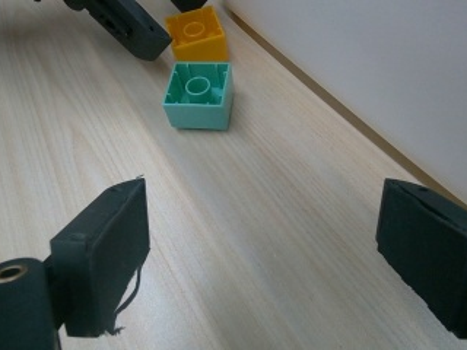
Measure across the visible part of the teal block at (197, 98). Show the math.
True size ≈ 3.5 cm
Endpoints: (197, 63), (197, 127)
Apparent size = 127 − 63 = 64 px
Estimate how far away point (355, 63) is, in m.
0.141
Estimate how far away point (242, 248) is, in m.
0.143
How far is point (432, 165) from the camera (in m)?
0.135
